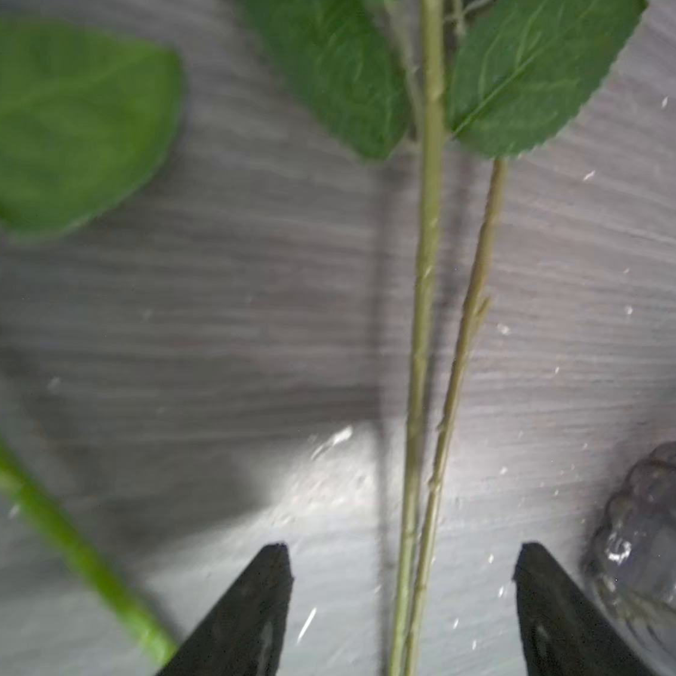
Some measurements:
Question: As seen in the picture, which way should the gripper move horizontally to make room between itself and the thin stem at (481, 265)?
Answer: left

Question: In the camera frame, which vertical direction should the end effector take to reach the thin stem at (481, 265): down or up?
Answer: up

